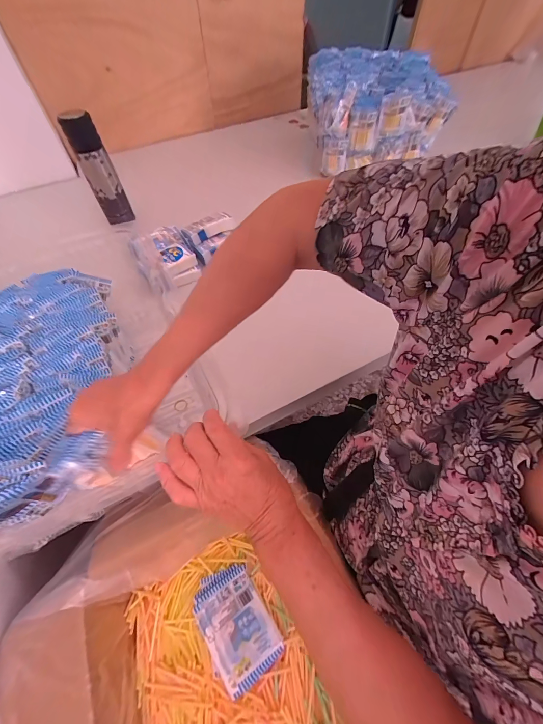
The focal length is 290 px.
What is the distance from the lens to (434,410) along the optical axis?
0.712 ft

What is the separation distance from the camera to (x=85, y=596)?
31.4cm

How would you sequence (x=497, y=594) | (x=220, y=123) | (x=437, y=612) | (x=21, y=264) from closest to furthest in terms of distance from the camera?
(x=497, y=594) → (x=437, y=612) → (x=21, y=264) → (x=220, y=123)

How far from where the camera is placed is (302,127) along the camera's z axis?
3.883 ft

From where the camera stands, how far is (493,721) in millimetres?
198

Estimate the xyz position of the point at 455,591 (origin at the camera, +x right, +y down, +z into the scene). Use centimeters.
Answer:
(13.4, 16.7, 21.0)

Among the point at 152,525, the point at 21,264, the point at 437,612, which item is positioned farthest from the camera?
the point at 21,264

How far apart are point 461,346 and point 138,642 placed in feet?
1.666

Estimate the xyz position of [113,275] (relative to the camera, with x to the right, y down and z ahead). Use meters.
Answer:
(-0.686, -0.377, 1.252)

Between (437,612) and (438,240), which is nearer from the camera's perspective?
(438,240)

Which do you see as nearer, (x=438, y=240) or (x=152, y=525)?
(x=438, y=240)

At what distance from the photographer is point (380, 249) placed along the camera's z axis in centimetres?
21.9

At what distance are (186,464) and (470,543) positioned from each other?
0.228 metres

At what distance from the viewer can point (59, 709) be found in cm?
27.5

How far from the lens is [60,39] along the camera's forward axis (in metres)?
1.037

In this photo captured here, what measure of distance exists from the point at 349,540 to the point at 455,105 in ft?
3.217

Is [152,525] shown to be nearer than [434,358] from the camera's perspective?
No

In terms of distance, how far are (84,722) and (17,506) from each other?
20.5 centimetres

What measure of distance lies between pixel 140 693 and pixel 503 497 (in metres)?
0.464

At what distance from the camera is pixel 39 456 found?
0.333m

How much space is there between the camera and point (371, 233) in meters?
0.219

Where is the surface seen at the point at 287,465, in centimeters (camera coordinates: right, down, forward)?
(2.3, 14.6, 40.9)

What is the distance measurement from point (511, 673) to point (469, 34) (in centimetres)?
221.8
